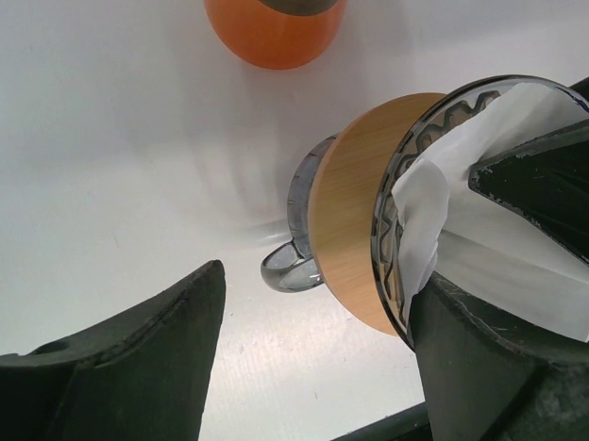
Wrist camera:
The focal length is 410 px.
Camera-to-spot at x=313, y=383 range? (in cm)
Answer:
30.5 cm
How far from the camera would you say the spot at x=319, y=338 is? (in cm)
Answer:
30.2 cm
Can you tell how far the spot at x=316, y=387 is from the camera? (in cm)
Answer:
30.5 cm
